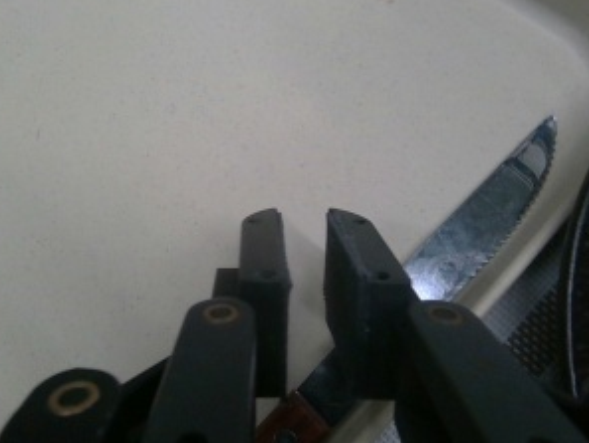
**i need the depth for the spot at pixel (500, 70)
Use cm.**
About 13.9cm

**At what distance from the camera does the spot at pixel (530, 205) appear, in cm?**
About 12.6cm

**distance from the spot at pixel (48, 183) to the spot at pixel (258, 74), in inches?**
About 3.1in

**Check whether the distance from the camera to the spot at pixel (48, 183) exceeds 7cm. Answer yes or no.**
Yes

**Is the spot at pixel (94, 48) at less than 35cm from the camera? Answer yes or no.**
Yes

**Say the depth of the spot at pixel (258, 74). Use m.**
About 0.142m

